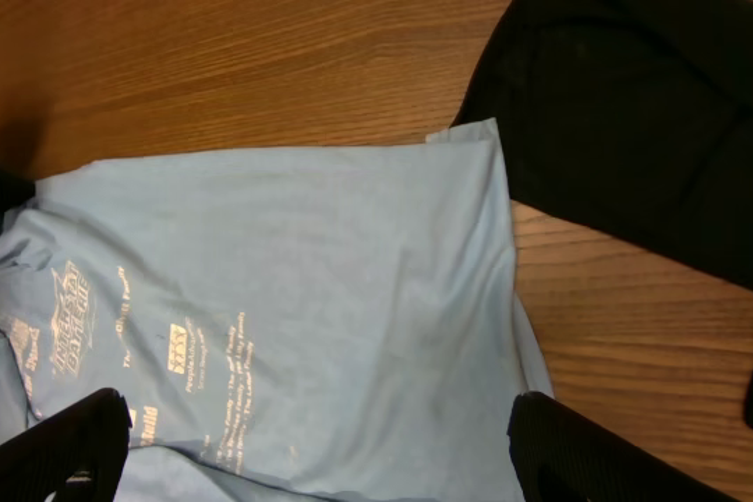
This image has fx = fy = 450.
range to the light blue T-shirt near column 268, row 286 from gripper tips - 27 cm
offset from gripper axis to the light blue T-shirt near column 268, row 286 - 4 cm to the left, then 11 cm down
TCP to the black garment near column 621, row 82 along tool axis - 20 cm
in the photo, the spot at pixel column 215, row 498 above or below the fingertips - below
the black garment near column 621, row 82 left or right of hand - right
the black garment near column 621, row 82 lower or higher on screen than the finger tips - higher
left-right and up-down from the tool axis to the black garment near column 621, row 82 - 17 cm to the right, then 5 cm up
